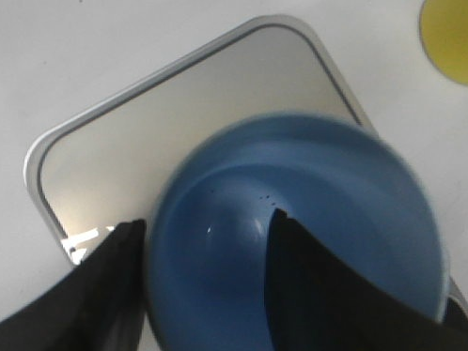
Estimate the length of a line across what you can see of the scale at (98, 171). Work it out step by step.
True span ≈ 14.0 cm
Edges: (34, 200), (335, 65)
Span in pixels = √((335 - 34)² + (200 - 65)²) = 330 px
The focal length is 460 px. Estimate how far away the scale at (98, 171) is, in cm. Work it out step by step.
Depth = focal length × true span / span in pixels = 460 × 14.0 / 330 = 19.5 cm
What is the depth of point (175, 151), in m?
0.191
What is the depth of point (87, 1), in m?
0.233
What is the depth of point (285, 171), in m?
0.158
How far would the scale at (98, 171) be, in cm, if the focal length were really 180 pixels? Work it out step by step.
Depth = focal length × true span / span in pixels = 180 × 14.0 / 330 = 7.6 cm
